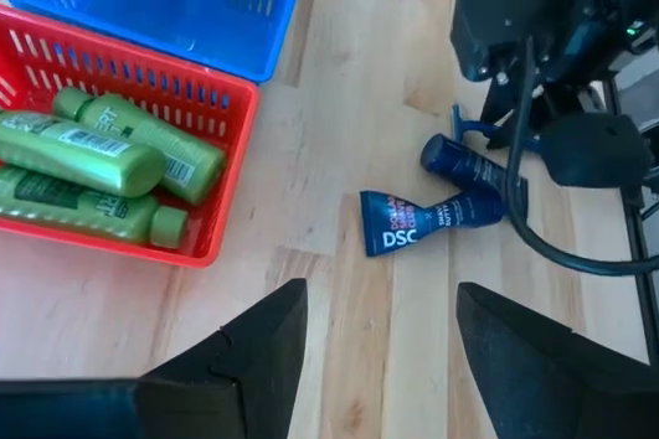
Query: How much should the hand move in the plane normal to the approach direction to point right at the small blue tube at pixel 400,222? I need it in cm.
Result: The sideways and vertical offset from the gripper's axis to the small blue tube at pixel 400,222 is 2.5 cm to the right and 3.5 cm down.
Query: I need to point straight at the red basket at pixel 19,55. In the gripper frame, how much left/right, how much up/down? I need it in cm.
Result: The alignment correction needed for the red basket at pixel 19,55 in the end effector's frame is 19.5 cm to the left and 7.0 cm up.
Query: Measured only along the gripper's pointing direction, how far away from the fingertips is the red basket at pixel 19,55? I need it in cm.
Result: To be level with the red basket at pixel 19,55, the gripper must still advance 14.6 cm.
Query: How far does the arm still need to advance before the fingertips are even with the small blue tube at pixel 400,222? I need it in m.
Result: To be level with the small blue tube at pixel 400,222, the gripper must still advance 0.162 m.
